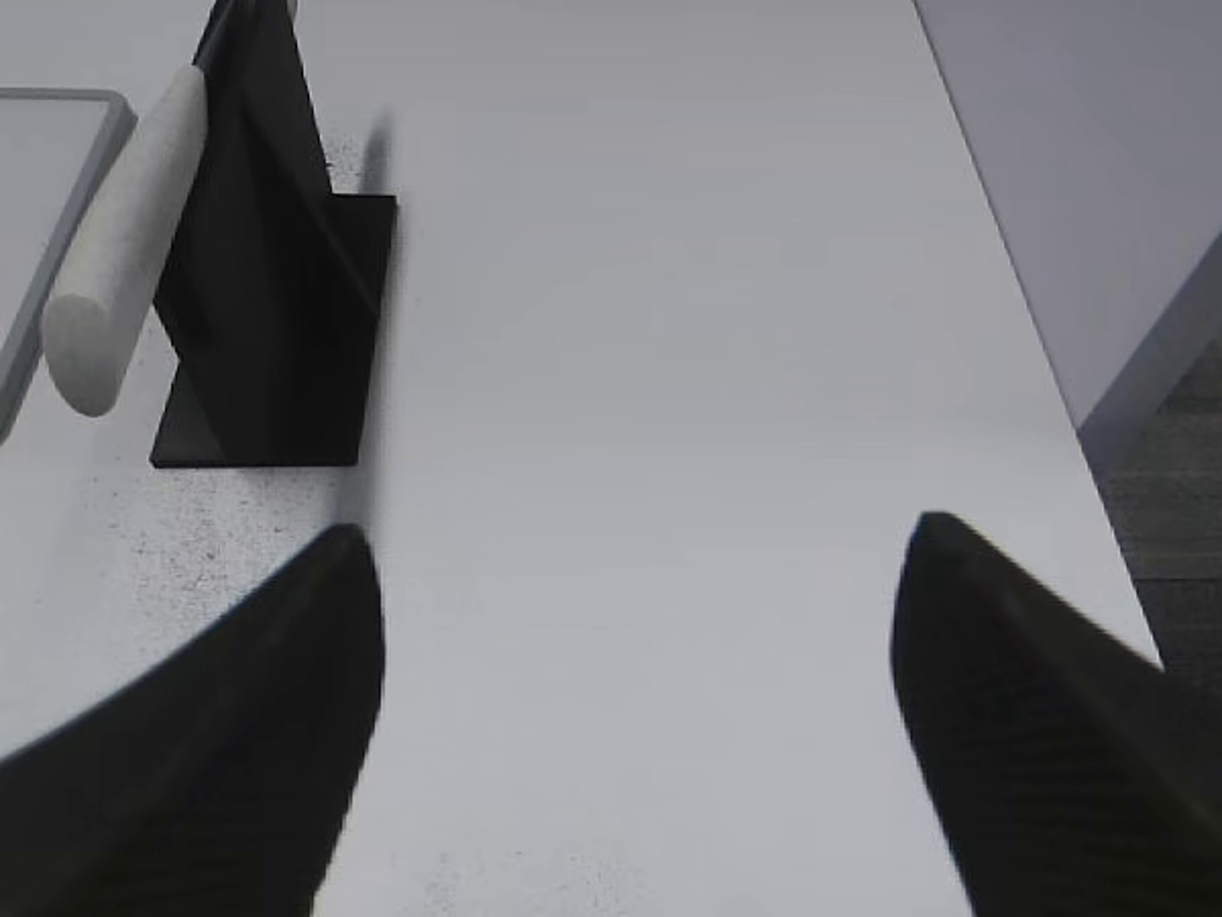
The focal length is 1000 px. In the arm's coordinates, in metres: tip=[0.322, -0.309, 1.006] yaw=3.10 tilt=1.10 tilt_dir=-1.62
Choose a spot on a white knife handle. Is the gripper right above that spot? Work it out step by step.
White knife handle: at (106, 284)
Spot straight below the gripper: below the image
Gap right in the image ~ -0.135 m
Gap up in the image ~ 0.130 m
Image right, in the arm's axes = (cos(yaw), sin(yaw)) = (cos(3.10), sin(3.10)) = (-0.999, 0.042)
Image up, in the arm's axes = (-sin(yaw), cos(yaw)) = (-0.042, -0.999)
Move = gap right * image right + gap up * image up = -0.135 * (-0.999, 0.042) + 0.130 * (-0.042, -0.999) = (0.129, -0.136) m
Goal = tip + move = (0.322, -0.309) + (0.129, -0.136) = (0.451, -0.445) m
Distance to move = sqrt(0.129**2 + (-0.136)**2) = 0.187 m
Lined up (within 0.02 m)? 0.187 >= 0.02, so no
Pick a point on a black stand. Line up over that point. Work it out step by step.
Black stand: at (269, 296)
Spot straight below the gripper: below the image
Gap right in the image ~ -0.137 m
Gap up in the image ~ 0.214 m
Image right, in the arm's axes = (cos(yaw), sin(yaw)) = (cos(3.10), sin(3.10)) = (-0.999, 0.042)
Image up, in the arm's axes = (-sin(yaw), cos(yaw)) = (-0.042, -0.999)
Move = gap right * image right + gap up * image up = -0.137 * (-0.999, 0.042) + 0.214 * (-0.042, -0.999) = (0.128, -0.220) m
Goal = tip + move = (0.322, -0.309) + (0.128, -0.220) = (0.450, -0.529) m
Distance to move = sqrt(0.128**2 + (-0.220)**2) = 0.255 m
Lined up before moving (within 0.02 m)? 0.255 >= 0.02, so no
